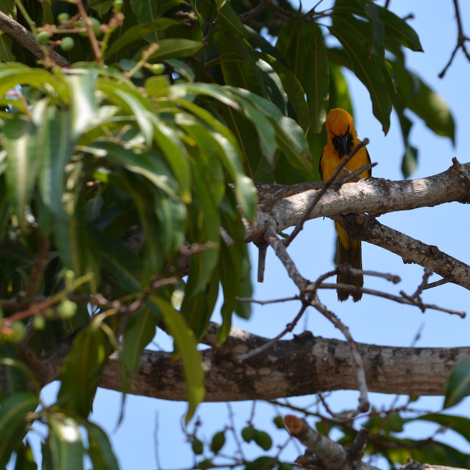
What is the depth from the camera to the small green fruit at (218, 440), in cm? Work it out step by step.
Edges: (224, 430), (213, 452)
Real size across the view ~ 2.7 cm
Size in the image = sqrt((224 - 213)**2 + (452 - 430)**2) = 25 px
Focal length ~ 10090 px
Distance = focal length * real size / size in the image = 10090 * 2.7 / 25 = 1089.7 cm
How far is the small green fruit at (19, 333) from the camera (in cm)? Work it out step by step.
Edges: (18, 321), (18, 342)
Real size across the view ~ 2.1 cm
Size in the image = 342 - 321 = 21 px
Distance = focal length * real size / size in the image = 10090 * 2.1 / 21 = 1009.0 cm
